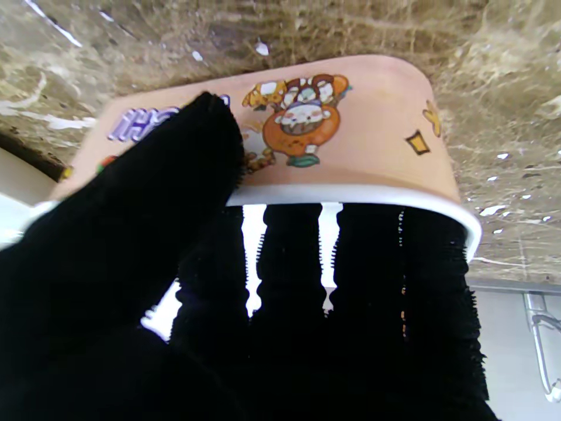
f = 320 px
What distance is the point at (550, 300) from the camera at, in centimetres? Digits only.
44.4
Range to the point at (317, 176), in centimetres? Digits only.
9.0
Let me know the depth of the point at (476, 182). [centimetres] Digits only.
18.1
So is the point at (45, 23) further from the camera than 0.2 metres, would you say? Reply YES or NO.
NO
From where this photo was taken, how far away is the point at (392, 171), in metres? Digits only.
0.088
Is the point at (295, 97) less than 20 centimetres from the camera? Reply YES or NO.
YES
